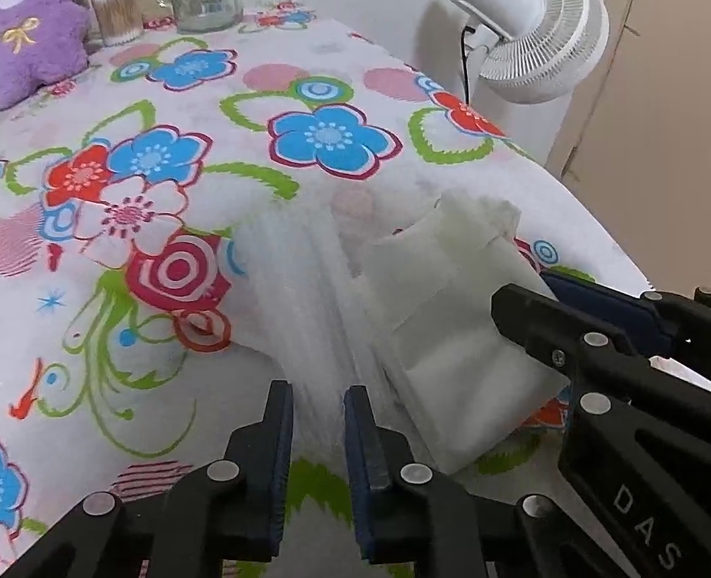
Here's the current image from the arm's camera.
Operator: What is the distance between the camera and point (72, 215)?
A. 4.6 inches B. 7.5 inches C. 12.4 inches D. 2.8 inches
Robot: B
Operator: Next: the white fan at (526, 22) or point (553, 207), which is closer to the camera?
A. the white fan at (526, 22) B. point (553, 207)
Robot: B
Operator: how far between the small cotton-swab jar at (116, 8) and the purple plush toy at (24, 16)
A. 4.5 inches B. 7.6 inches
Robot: A
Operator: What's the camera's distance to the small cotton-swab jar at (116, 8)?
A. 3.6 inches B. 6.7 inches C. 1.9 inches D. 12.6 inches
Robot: D
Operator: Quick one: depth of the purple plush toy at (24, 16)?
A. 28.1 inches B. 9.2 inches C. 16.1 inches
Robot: B
